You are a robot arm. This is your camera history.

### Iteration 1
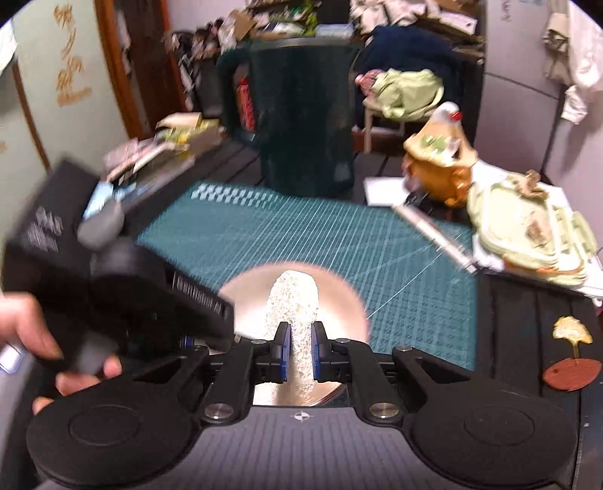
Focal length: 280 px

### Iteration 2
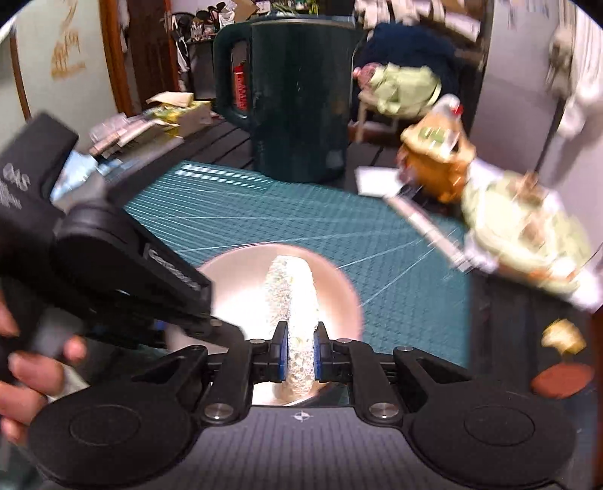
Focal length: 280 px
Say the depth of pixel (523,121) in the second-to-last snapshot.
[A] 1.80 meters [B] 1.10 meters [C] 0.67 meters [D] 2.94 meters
[B] 1.10 meters
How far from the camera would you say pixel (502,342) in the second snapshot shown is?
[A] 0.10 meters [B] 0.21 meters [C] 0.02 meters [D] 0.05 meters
[B] 0.21 meters
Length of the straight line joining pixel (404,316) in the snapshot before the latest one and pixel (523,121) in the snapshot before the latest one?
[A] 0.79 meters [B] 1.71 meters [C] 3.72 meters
[B] 1.71 meters
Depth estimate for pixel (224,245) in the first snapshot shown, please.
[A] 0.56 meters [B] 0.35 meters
[B] 0.35 meters
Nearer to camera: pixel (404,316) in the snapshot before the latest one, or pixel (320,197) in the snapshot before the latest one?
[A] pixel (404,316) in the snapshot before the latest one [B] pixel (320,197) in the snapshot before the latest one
[A] pixel (404,316) in the snapshot before the latest one
